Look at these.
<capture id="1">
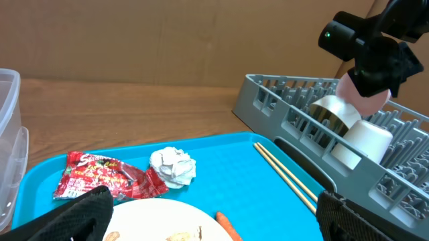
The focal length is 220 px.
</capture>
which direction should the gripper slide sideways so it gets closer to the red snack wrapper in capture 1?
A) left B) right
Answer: A
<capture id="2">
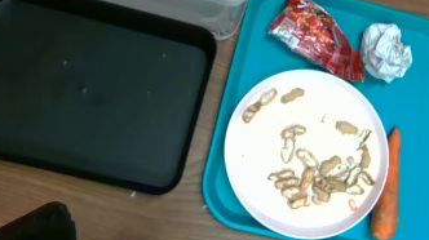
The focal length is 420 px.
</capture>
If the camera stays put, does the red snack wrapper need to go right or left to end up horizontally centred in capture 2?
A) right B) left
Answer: B
